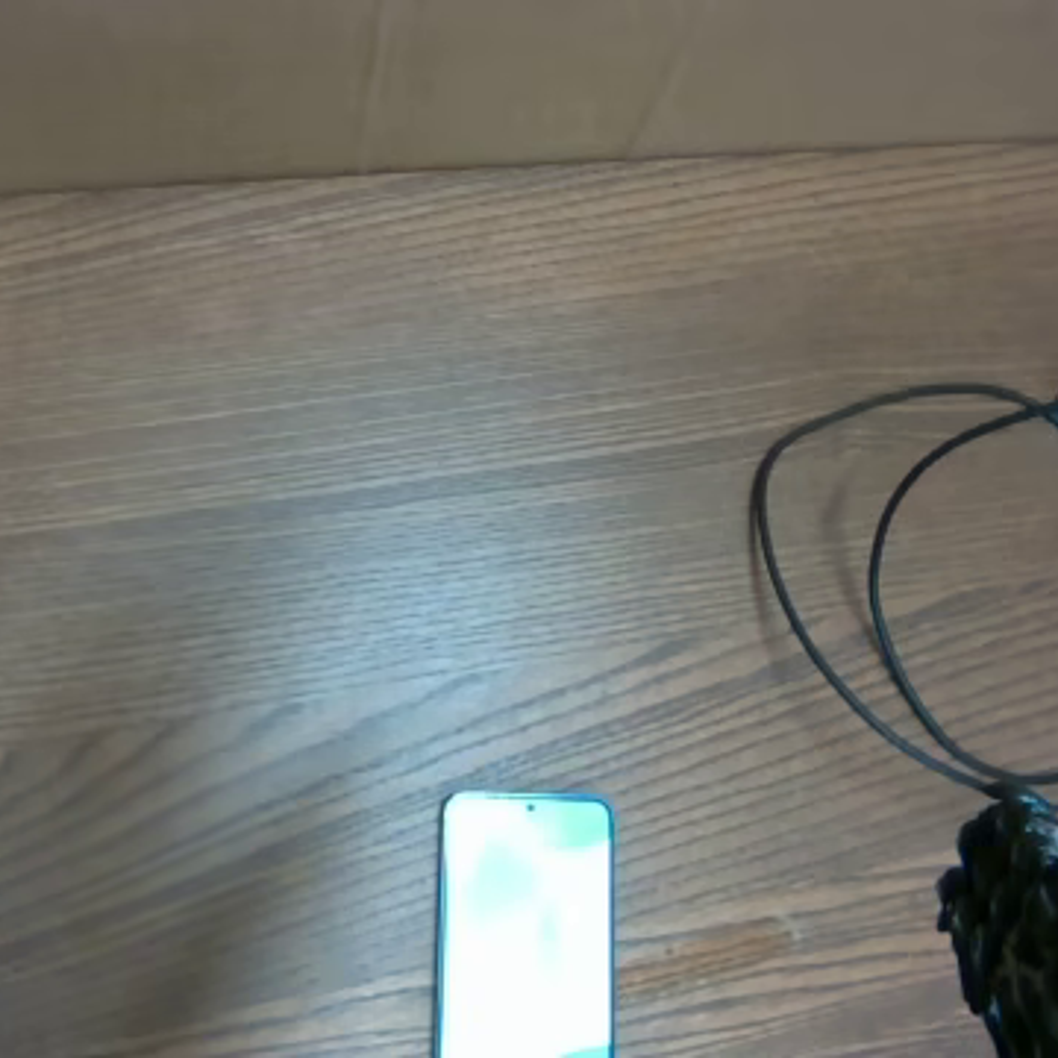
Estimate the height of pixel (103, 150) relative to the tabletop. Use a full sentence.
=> Measured up from the tabletop, pixel (103, 150) is at 3.2cm.
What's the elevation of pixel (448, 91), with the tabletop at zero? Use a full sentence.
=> Relative to the tabletop, the height of pixel (448, 91) is 6.2cm.
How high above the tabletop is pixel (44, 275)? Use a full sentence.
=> Measured up from the tabletop, pixel (44, 275) is at 0.0cm.
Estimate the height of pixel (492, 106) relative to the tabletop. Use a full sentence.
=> Relative to the tabletop, the height of pixel (492, 106) is 5.1cm.
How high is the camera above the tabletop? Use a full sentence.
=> The camera is 42.9cm above the tabletop.
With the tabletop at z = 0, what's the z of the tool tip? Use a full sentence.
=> The fingertips are 32.9cm off the tabletop.
